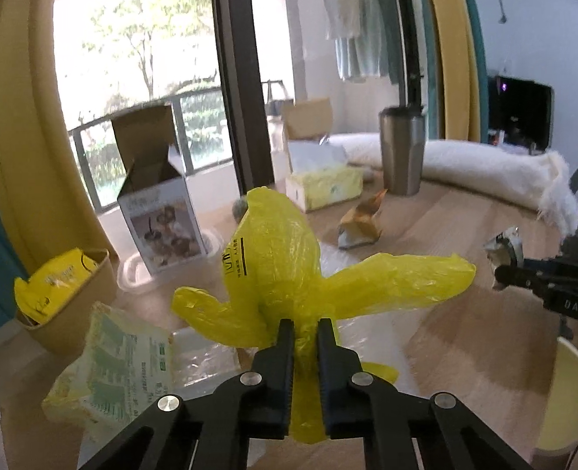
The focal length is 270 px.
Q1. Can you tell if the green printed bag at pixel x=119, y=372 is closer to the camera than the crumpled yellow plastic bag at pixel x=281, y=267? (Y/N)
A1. N.

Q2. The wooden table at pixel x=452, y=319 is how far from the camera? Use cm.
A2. 21.4 cm or so.

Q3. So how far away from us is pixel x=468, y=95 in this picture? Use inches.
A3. It's 29.4 in away.

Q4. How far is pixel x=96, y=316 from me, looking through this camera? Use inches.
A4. 6.3 in or so.

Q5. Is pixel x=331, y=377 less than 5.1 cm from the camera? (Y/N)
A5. N.

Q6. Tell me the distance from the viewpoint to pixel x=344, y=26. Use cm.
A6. Pixel x=344, y=26 sits about 138.9 cm away.

